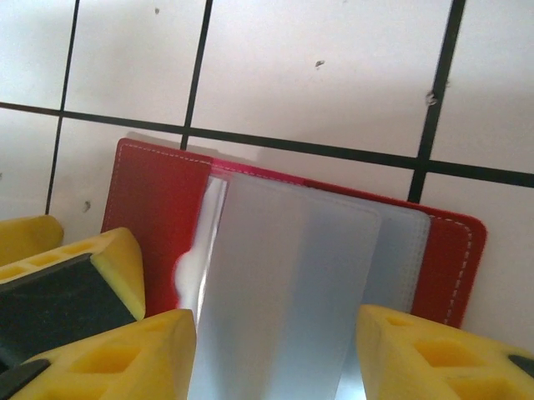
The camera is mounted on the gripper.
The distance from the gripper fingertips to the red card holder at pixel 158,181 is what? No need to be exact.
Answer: Approx. 9 cm
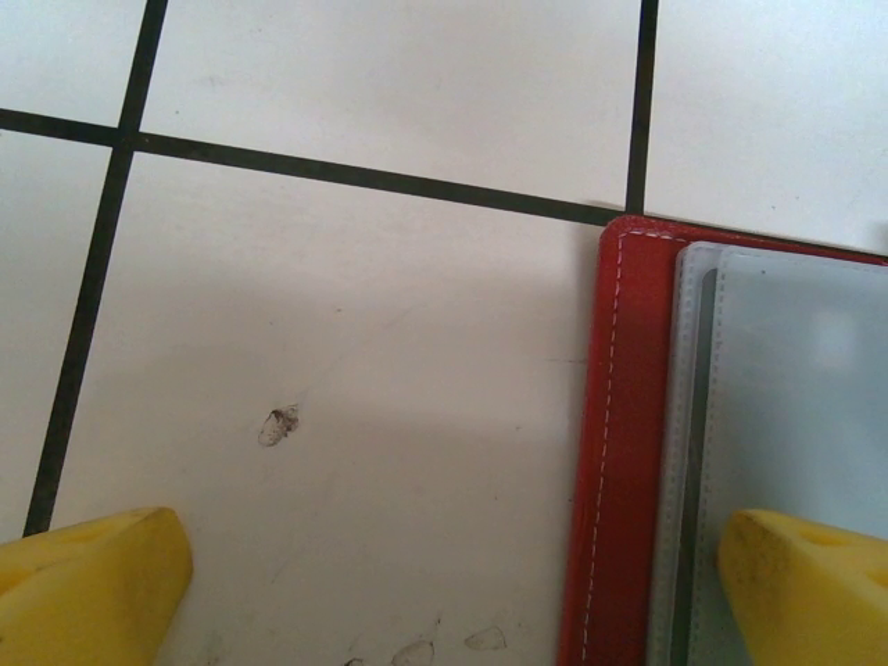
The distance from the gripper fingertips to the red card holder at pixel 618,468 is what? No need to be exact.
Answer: Approx. 3 cm
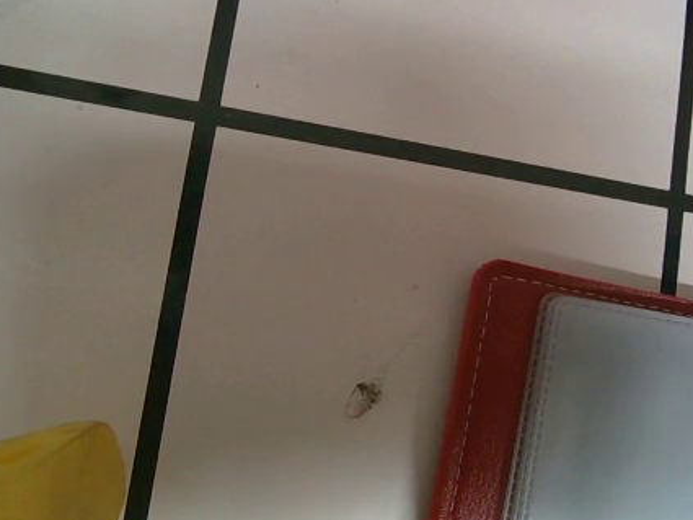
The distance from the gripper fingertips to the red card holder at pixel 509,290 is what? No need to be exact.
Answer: Approx. 4 cm
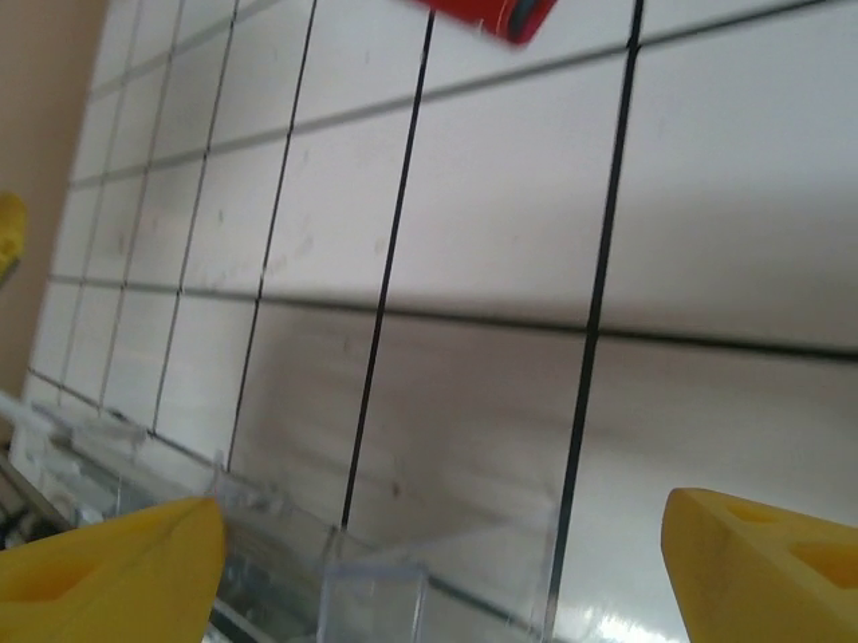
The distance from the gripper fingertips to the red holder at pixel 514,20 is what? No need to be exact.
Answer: Approx. 19 cm
